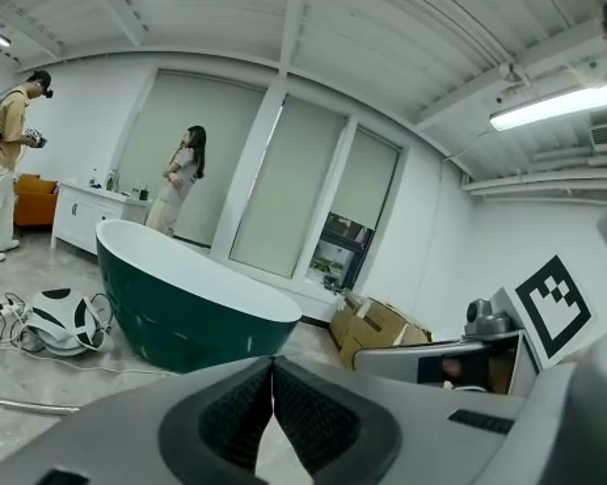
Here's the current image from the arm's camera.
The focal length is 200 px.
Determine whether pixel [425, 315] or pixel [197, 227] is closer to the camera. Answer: Pixel [197, 227], by the look of it.
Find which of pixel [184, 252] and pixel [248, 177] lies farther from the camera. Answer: Pixel [248, 177], by depth.
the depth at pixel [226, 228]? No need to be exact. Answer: About 7 ft from the camera.
